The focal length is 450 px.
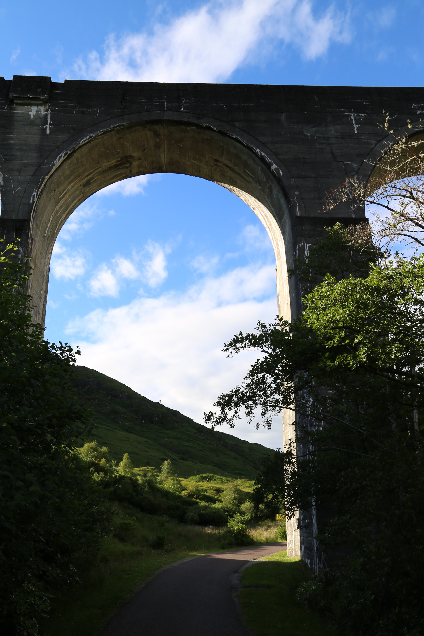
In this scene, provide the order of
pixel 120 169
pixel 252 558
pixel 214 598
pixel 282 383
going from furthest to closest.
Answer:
pixel 252 558
pixel 120 169
pixel 214 598
pixel 282 383

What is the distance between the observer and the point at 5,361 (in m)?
5.97

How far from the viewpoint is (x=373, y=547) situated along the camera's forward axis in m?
7.09

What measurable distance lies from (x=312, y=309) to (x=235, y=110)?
12.2 m

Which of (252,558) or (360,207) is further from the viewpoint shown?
(252,558)

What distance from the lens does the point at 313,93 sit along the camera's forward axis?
708 inches

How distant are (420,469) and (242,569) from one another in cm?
1713

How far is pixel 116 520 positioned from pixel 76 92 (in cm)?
2670

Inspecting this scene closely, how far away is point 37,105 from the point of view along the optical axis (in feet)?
55.4

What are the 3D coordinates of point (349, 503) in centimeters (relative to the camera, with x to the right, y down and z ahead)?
(330, 445, 1083)

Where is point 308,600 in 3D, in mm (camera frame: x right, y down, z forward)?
(2479, 7281, 11561)

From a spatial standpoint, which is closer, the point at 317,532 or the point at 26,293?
the point at 317,532

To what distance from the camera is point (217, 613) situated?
12.1 meters

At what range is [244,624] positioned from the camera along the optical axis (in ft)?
35.8

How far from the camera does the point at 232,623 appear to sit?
11010 mm

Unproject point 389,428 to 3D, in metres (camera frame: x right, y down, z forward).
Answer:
(3.47, 2.17, 8.88)

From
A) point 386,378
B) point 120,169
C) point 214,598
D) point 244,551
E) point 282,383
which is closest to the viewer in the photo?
point 386,378

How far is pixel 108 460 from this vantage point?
52190mm

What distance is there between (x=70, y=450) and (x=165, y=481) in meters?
49.9

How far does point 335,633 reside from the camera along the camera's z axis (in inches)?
375

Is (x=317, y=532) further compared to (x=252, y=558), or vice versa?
(x=252, y=558)

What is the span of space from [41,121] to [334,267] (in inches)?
485

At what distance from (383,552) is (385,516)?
52 centimetres
